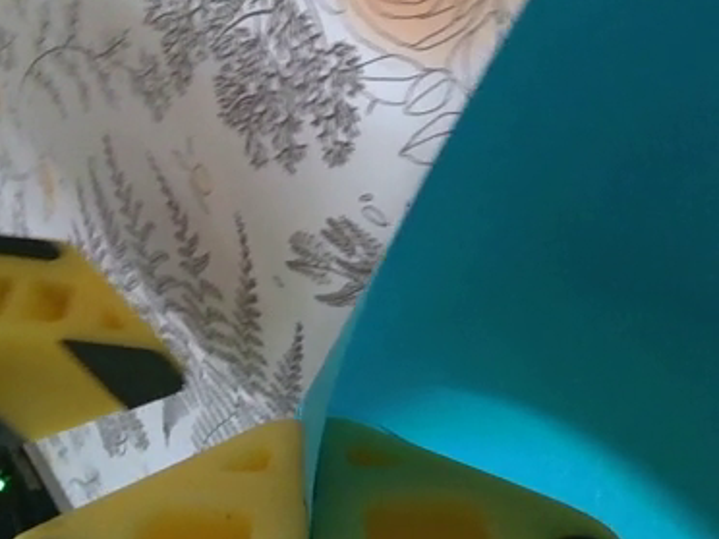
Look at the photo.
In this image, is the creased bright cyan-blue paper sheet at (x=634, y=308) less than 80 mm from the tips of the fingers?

yes

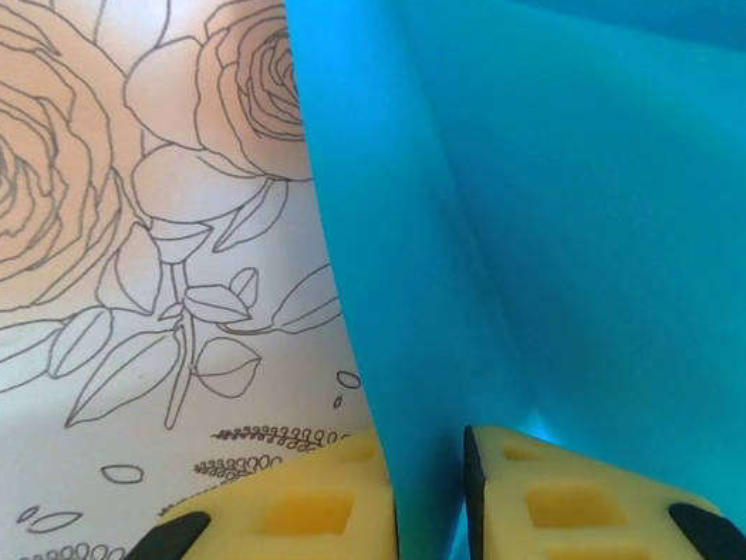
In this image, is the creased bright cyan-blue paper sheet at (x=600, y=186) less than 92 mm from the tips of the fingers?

yes

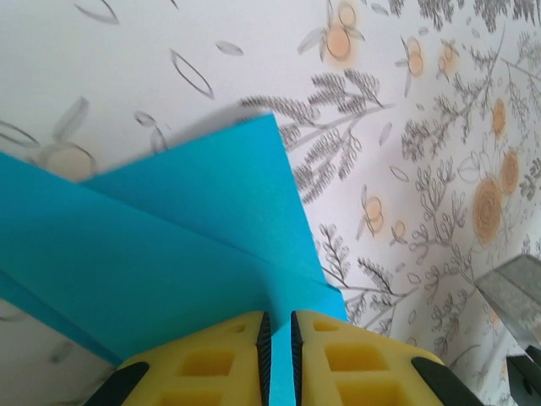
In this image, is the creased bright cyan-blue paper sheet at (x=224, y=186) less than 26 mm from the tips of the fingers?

no

